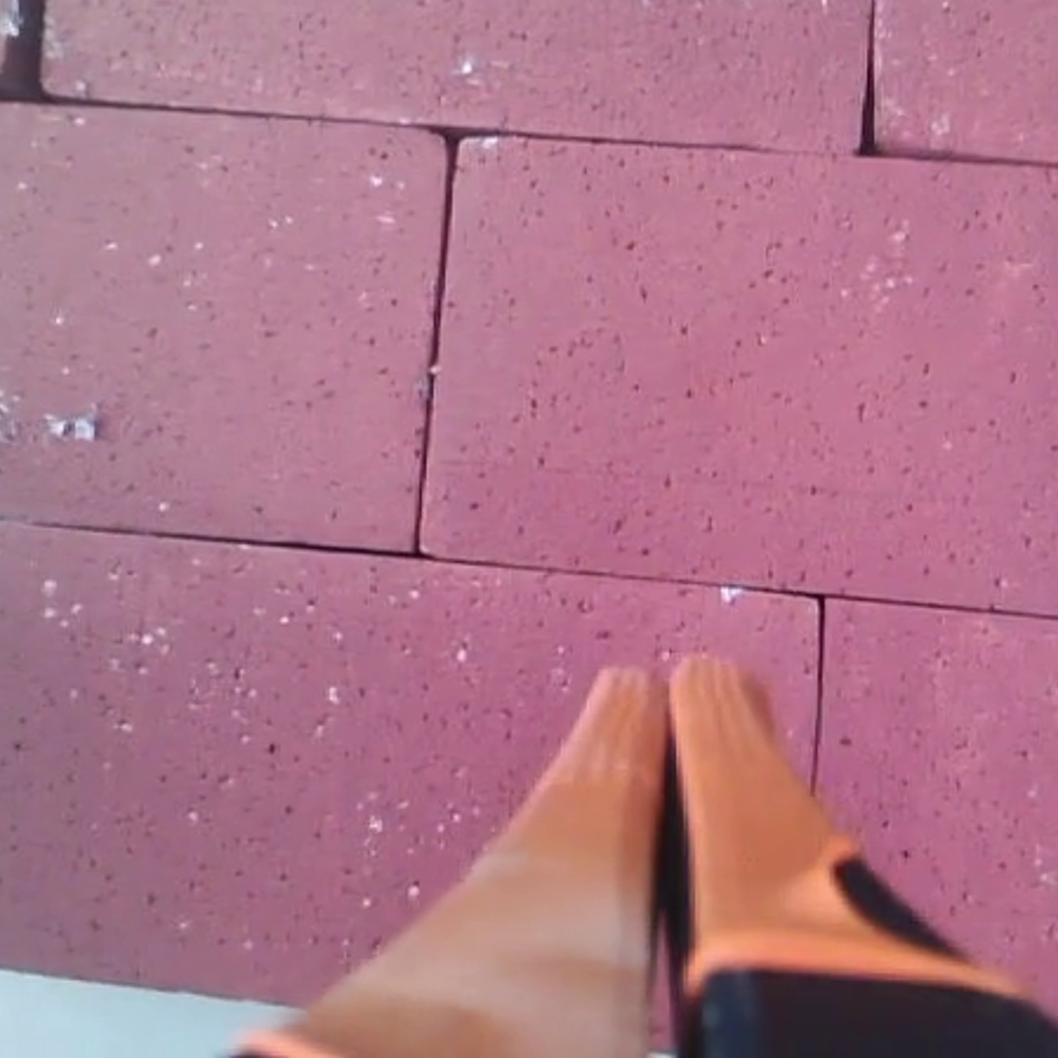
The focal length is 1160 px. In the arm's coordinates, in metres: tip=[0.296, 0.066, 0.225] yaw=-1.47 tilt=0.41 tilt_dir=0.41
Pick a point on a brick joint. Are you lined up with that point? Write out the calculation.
Brick joint: at (818, 660)
Where the gripper would land: (759, 587)
Offset right in the picture ~ 0.016 m
Offset up in the picture ~ -0.019 m
Picture right, in the arm's axes = (cos(yaw), sin(yaw)) = (cos(-1.47), sin(-1.47)) = (0.101, -0.995)
Picture up, in the arm's axes = (-sin(yaw), cos(yaw)) = (0.995, 0.101)
Move = offset right * picture right + offset up * picture up = 0.016 * (0.101, -0.995) + (-0.019) * (0.995, 0.101) = (-0.017, -0.018) m
Target = tip + move = (0.296, 0.066) + (-0.017, -0.018) = (0.279, 0.048) m
Distance to move = sqrt((-0.017)**2 + (-0.018)**2) = 0.025 m
Lined up (within 0.02 m)? 0.025 >= 0.02, so no
